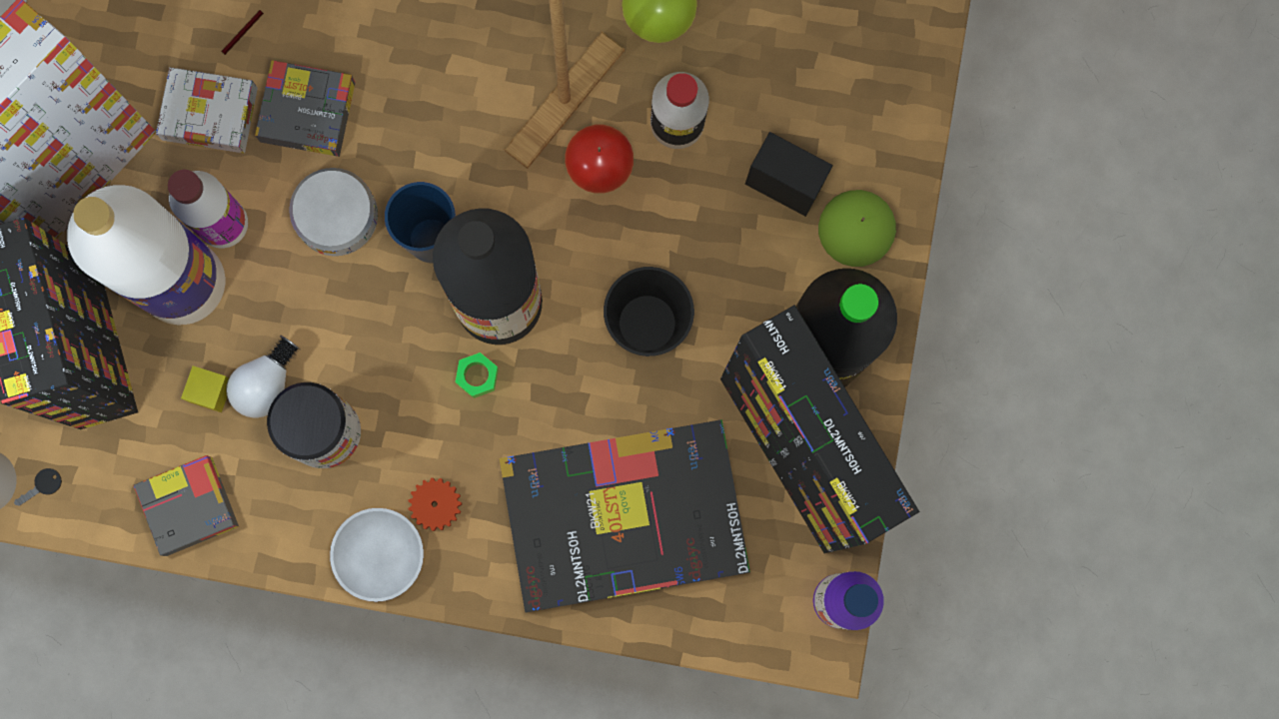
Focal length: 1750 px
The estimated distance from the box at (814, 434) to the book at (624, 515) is 0.31 m.
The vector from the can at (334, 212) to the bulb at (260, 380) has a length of 0.18 m.
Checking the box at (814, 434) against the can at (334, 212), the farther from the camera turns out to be the can.
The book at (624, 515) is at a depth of 1.71 m.
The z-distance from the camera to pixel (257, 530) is 1.73 m.
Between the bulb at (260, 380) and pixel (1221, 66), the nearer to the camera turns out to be the bulb at (260, 380).
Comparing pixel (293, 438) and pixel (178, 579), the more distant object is pixel (178, 579).
